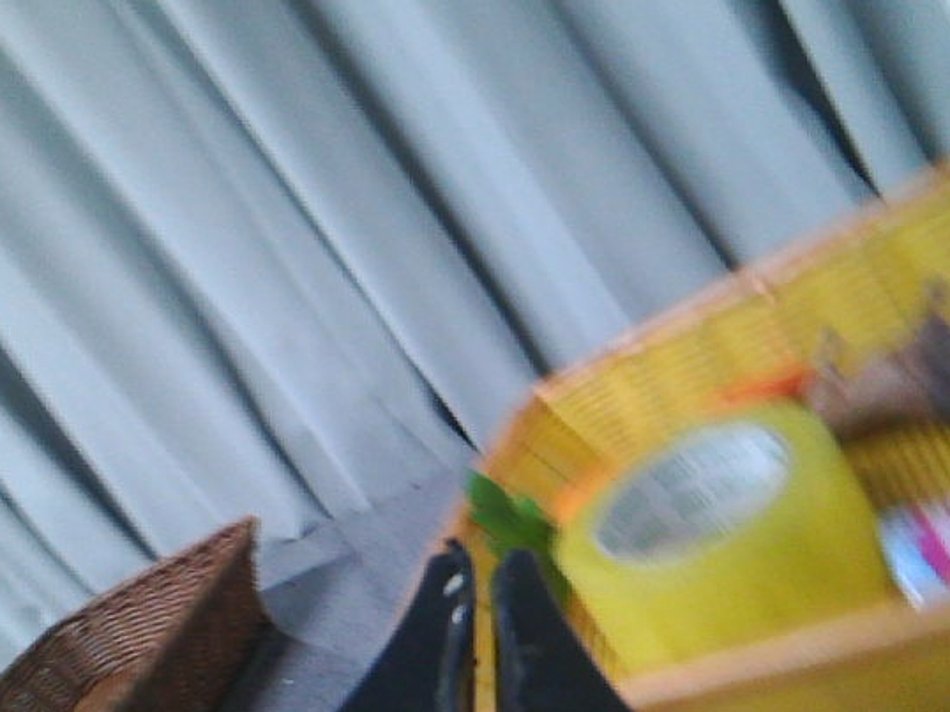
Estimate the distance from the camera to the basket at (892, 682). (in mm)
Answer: 210
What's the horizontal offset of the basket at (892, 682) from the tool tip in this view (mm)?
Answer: right: 102
